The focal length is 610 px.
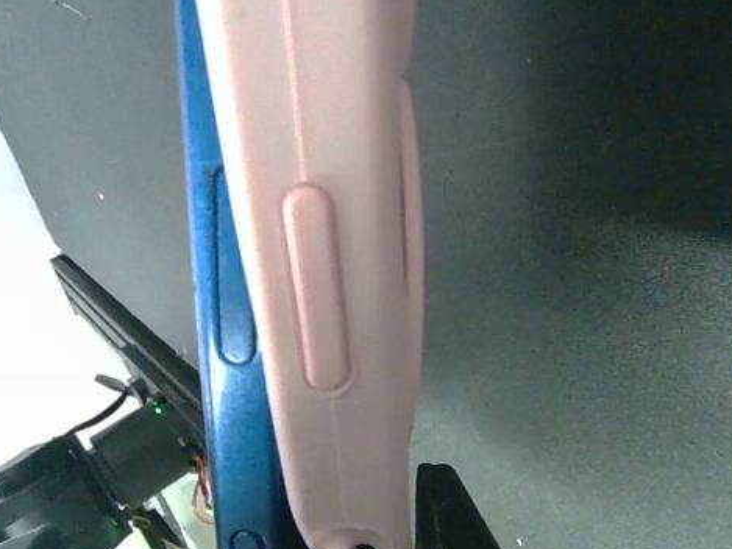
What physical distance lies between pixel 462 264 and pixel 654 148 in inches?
2.28

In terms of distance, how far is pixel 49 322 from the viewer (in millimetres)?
702

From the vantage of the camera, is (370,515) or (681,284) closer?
(370,515)

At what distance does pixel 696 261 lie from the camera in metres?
0.101

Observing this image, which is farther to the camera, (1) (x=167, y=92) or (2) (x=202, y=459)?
(2) (x=202, y=459)

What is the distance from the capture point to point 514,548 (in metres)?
0.190

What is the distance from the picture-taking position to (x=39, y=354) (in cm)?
70.8

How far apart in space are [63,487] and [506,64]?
1.316 ft

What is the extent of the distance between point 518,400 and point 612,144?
7.4 cm

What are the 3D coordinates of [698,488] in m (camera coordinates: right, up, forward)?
(0.068, -0.044, 0.122)

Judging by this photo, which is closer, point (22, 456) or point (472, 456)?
point (472, 456)

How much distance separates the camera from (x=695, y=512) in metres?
0.125

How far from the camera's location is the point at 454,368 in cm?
17.0

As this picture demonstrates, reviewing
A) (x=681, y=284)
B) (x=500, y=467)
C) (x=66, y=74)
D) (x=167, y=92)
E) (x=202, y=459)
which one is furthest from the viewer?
(x=202, y=459)

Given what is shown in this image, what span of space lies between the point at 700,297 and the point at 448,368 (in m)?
0.080

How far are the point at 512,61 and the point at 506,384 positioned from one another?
0.266 ft

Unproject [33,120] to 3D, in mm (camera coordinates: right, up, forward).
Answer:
(-236, 109, 436)

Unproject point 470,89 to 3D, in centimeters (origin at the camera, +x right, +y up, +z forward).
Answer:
(2.1, 3.7, 12.2)

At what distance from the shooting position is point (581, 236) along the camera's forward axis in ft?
0.384

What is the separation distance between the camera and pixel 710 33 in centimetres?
8.4

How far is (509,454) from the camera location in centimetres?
16.9

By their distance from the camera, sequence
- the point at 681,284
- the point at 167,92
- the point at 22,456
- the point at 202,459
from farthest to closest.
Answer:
the point at 202,459 → the point at 22,456 → the point at 167,92 → the point at 681,284

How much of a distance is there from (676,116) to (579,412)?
73mm
